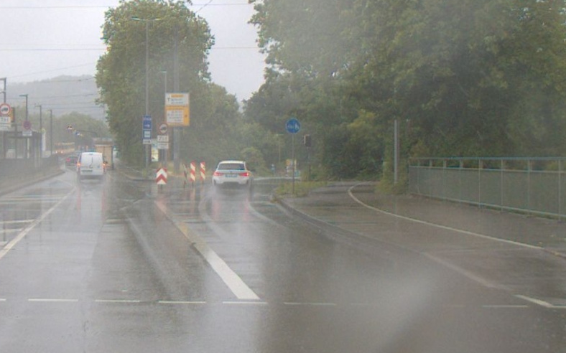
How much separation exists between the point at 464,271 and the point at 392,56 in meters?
20.2

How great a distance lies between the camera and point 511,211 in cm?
2940

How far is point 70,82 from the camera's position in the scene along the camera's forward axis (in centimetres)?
5584

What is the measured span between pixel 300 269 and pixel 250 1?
11112 millimetres

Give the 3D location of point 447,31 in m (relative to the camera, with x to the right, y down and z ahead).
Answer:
(4.91, -4.18, 35.85)

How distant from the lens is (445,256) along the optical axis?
17.7m

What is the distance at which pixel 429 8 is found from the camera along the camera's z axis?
117 ft

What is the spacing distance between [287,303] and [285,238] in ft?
8.28

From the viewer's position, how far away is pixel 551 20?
38.7m

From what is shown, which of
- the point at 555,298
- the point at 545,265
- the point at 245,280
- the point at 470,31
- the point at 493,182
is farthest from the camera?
the point at 470,31

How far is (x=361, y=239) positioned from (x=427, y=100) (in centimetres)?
1800

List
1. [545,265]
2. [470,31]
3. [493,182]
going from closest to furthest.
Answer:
[545,265] → [493,182] → [470,31]

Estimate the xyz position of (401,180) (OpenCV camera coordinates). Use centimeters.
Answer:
(438, 13, 4436)

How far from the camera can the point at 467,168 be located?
128 feet

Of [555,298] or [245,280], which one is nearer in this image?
[555,298]

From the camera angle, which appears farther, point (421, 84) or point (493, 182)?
point (421, 84)

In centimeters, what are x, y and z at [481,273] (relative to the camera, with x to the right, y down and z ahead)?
(263, 124, 1598)

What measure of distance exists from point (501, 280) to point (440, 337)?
17.7 ft

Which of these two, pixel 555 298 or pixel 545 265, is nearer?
pixel 555 298

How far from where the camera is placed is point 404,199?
43.2m

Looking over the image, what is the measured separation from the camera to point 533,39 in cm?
3794

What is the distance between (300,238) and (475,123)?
1134 centimetres

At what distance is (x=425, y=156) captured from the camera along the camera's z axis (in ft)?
137
